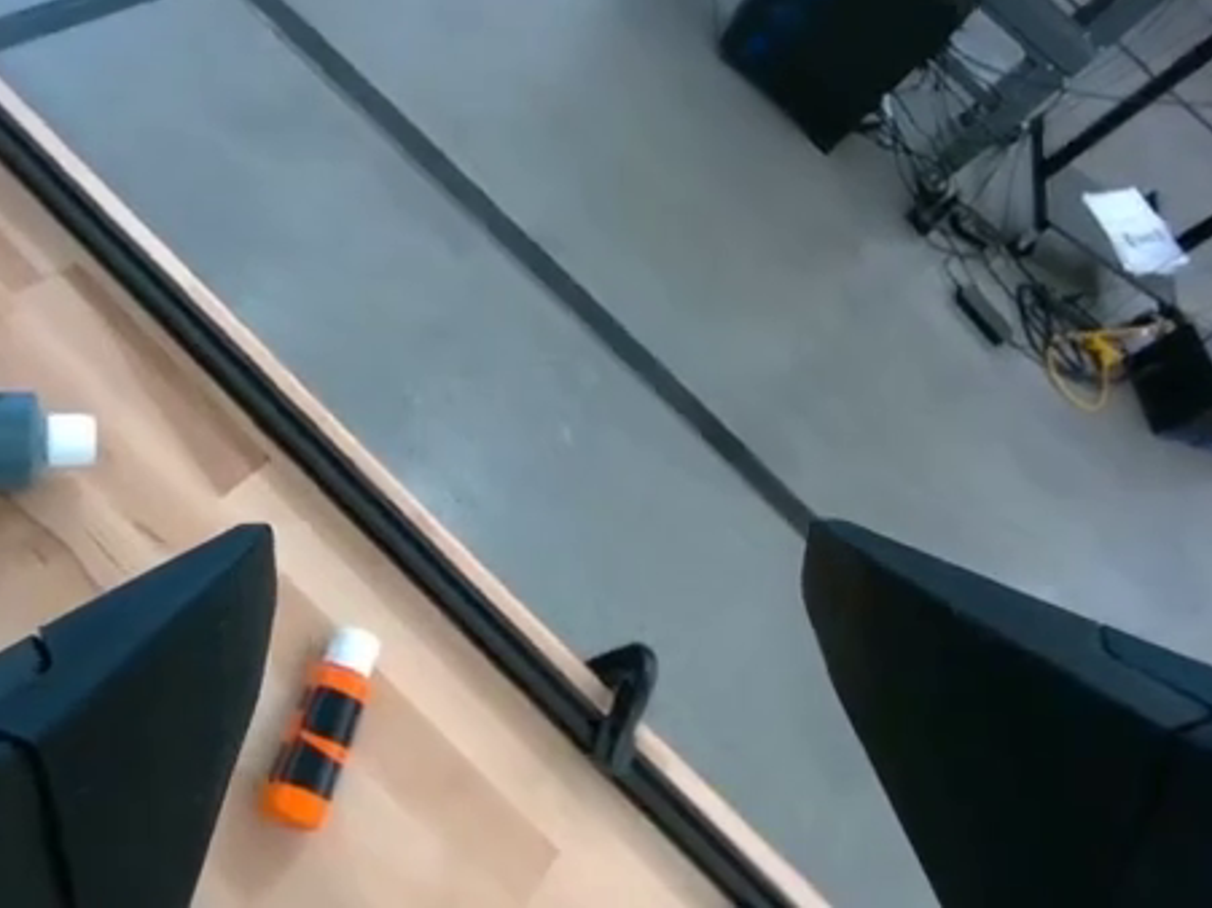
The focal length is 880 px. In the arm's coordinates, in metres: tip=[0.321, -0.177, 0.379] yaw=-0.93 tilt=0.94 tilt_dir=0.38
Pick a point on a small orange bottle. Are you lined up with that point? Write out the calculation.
Small orange bottle: at (313, 729)
Going straight down, the gripper lands at: (231, 839)
Error right in the image ≈ 0.030 m
Error up in the image ≈ 0.050 m
Image right, in the arm's axes = (cos(yaw), sin(yaw)) = (cos(-0.93), sin(-0.93)) = (0.598, -0.802)
Image up, in the arm's axes = (-sin(yaw), cos(yaw)) = (0.802, 0.598)
Move = error right × image right + error up × image up = 0.030 × (0.598, -0.802) + 0.050 × (0.802, 0.598) = (0.058, 0.006) m
New position = tip + move = (0.321, -0.177) + (0.058, 0.006) = (0.379, -0.171) m
Length of the move = √(0.058² + 0.006²) = 0.058 m
Lined up (within 0.02 m)? 0.058 ≥ 0.02, so no
